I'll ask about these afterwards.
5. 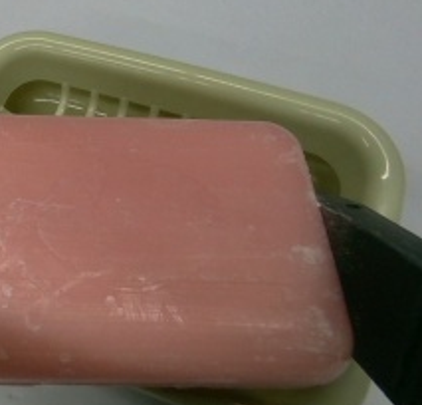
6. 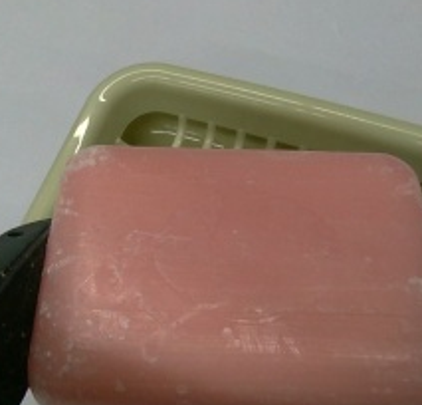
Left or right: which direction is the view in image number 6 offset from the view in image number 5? Left.
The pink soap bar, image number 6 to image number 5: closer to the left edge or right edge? Left edge.
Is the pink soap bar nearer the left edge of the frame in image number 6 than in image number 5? No.
